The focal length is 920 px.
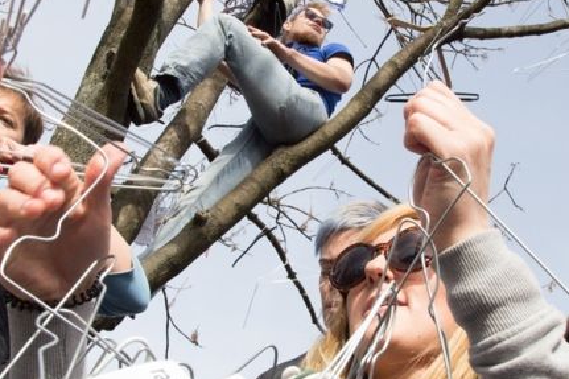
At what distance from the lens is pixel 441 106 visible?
1.23 metres

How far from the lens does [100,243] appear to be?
4.28 feet

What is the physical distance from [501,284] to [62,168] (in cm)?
58

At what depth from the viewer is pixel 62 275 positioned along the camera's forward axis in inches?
51.8

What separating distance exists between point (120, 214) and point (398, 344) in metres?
1.40

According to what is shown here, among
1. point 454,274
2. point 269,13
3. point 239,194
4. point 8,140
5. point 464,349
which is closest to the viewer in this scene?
point 454,274

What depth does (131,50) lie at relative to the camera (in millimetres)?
2460

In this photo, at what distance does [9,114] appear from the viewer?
2.18 meters

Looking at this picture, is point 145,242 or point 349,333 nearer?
point 349,333

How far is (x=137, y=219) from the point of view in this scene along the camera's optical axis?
2766mm

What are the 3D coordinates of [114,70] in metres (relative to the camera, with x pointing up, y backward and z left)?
(0.33, -2.51, 0.46)

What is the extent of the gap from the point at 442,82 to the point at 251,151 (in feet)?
6.59

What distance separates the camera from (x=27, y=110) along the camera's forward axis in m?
2.25

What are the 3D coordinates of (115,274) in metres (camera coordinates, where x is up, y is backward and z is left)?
(-0.13, -1.46, 0.27)

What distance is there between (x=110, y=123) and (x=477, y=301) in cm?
59

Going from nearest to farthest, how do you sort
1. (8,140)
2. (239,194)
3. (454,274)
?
(454,274) < (8,140) < (239,194)

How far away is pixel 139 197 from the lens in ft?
9.18

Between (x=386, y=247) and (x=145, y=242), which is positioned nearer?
(x=386, y=247)

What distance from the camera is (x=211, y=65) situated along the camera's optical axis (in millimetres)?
3136

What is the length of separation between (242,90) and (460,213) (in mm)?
2052

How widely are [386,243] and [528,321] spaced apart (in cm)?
56

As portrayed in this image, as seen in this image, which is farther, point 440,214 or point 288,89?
point 288,89

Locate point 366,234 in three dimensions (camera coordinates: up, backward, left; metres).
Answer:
(-0.08, -1.75, -0.16)
